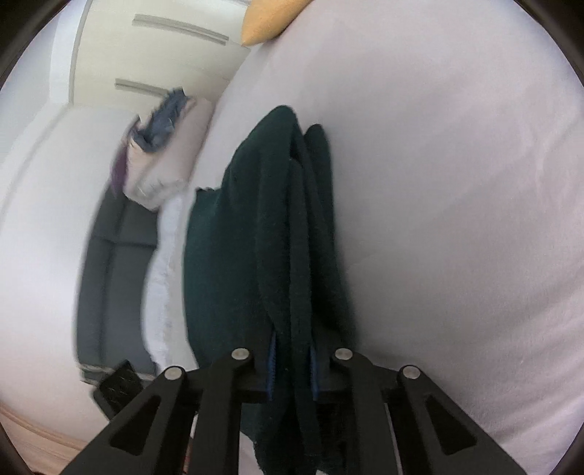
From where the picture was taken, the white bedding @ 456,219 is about 2.5 inches away.
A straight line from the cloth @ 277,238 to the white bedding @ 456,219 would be 3.3 inches long.
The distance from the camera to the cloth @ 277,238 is 4.5 inches.
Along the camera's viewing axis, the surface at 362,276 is 3.8 inches out.
